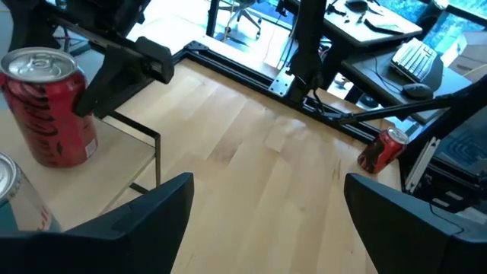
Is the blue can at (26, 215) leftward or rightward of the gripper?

Left, no doubt.

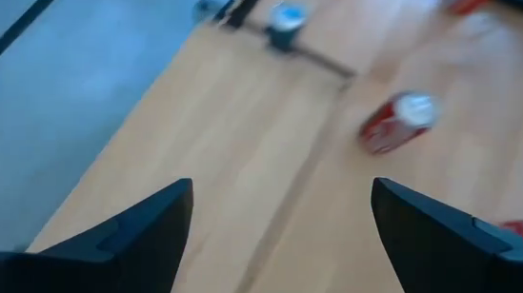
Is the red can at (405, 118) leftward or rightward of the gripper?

Right, no doubt.

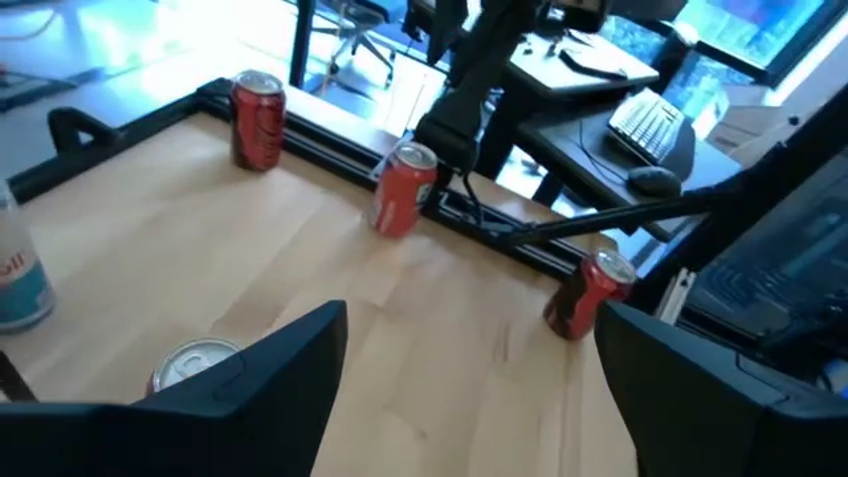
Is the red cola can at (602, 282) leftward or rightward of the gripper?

Right, no doubt.

